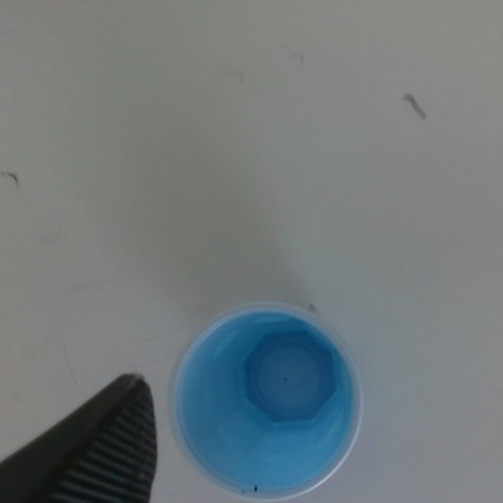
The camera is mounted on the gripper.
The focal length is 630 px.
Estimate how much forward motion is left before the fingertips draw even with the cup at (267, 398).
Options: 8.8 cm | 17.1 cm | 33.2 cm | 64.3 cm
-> 17.1 cm
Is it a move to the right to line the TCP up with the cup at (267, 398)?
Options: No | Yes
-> No
